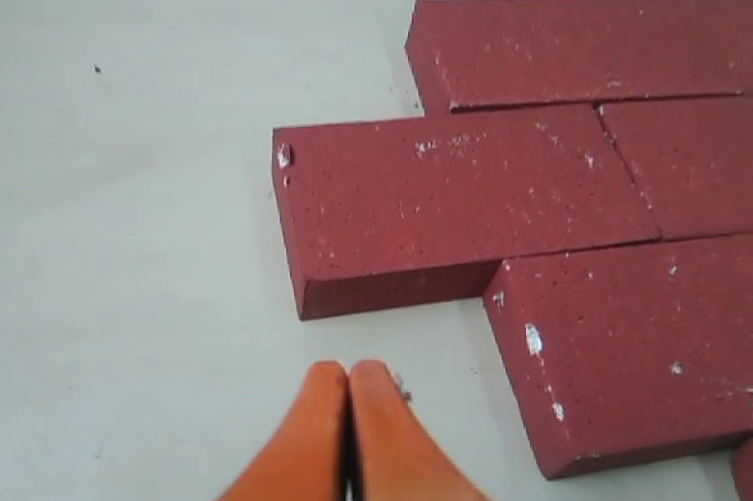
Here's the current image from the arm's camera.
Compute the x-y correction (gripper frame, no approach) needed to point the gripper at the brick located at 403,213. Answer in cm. right 3.8 and down 5.1
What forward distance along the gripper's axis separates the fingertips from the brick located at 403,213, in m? 0.280
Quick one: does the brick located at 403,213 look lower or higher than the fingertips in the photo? higher
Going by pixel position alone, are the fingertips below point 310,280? yes
